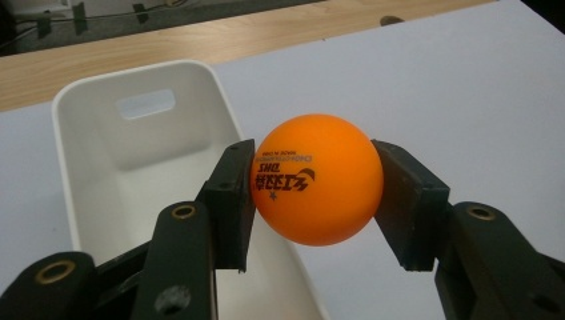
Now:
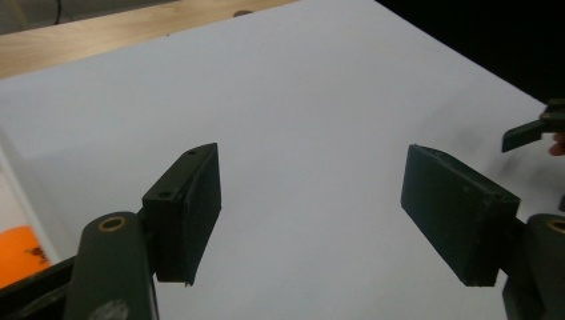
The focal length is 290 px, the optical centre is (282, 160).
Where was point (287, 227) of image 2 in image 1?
hidden
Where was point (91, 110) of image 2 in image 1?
[259, 106]
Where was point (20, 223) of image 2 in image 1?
hidden
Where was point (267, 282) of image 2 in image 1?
[397, 303]
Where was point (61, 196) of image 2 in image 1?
hidden
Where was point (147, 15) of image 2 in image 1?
[301, 13]
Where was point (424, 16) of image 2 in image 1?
out of view
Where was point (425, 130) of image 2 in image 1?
out of view
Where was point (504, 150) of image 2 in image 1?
out of view
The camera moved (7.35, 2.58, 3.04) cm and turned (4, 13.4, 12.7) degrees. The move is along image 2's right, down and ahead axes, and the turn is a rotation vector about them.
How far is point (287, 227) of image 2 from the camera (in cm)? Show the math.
In image 1: hidden, so can't triangulate
Depth ≈ 23.9 cm
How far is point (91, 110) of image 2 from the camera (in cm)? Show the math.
In image 1: (259, 106)
Lens distortion: small
With the camera's turn undone = (259, 106) rotated by (-4, -13.4, -12.7) degrees = (179, 139)
Parallax in x = 179 - 91 = 88 px
Pixels from centre = 179 - 282 = -103 px
Depth = (focal length · move right - pixels from centre · move ahead) / parallax = (290 · 7.35 - (-103) · 3.04) / 88 = (2131.5 - (-313.12)) / 88 = 2444.62 / 88 = 27.8 cm
